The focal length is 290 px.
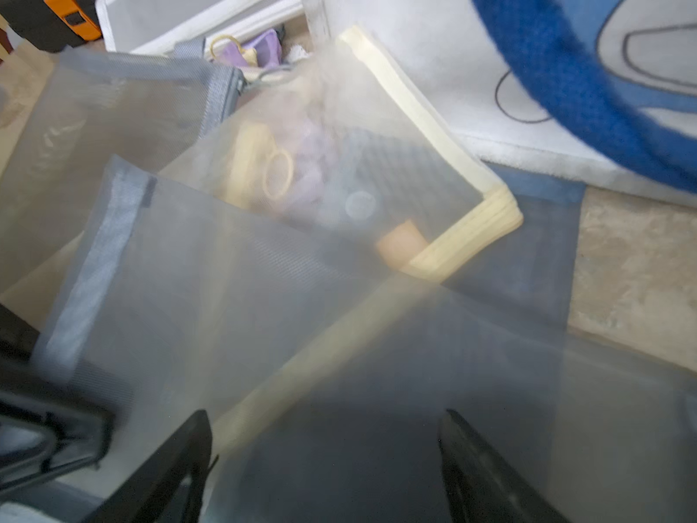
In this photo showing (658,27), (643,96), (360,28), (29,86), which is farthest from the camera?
(29,86)

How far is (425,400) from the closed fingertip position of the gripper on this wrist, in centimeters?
4.8

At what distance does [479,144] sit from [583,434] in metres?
0.13

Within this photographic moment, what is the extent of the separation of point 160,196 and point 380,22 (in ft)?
0.42

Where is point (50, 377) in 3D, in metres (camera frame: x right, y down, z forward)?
(-0.120, 0.043, 0.107)

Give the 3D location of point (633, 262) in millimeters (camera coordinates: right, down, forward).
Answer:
(119, 0, 135)

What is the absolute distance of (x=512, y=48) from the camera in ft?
0.28

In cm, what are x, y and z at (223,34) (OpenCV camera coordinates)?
(-9.8, -16.4, 21.9)

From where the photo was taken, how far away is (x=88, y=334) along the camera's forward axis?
11.4 cm

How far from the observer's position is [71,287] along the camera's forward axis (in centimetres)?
11.4

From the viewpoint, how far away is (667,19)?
0.10 metres

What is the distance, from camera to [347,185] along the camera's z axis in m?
0.15

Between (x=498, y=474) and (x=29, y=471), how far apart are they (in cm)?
15.4

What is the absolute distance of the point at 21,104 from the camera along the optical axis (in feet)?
1.11

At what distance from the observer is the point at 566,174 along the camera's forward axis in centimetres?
15.4

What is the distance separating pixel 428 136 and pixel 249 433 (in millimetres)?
150

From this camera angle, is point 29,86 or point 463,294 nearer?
point 463,294

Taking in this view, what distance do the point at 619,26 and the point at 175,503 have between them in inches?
7.43

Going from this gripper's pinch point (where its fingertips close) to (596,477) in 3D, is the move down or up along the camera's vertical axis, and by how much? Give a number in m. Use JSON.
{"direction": "down", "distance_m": 0.020}

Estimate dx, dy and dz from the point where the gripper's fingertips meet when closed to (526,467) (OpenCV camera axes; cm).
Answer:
(7.3, 2.0, 1.9)

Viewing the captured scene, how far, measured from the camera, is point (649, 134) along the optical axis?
89 millimetres

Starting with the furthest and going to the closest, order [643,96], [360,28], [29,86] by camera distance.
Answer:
[29,86] → [360,28] → [643,96]

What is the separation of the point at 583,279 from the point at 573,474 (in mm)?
71

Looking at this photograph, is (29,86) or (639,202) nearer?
(639,202)

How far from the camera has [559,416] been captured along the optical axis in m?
0.12

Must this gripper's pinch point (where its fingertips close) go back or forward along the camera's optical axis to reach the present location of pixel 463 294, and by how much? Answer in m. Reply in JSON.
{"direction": "forward", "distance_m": 0.046}

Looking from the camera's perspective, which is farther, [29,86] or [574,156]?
[29,86]
